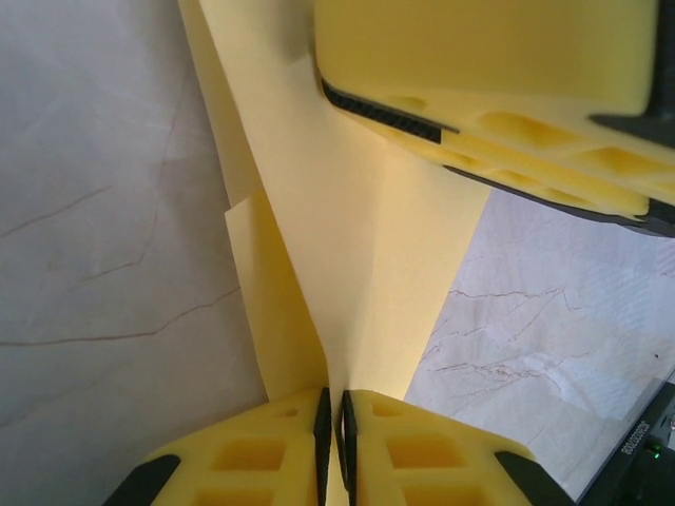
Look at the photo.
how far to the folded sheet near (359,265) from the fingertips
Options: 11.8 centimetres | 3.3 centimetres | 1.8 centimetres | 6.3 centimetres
3.3 centimetres
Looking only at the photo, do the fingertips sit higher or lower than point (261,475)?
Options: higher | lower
higher
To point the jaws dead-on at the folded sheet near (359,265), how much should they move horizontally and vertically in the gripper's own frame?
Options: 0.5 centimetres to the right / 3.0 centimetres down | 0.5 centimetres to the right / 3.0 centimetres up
0.5 centimetres to the right / 3.0 centimetres up
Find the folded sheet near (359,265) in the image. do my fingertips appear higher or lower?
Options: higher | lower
lower
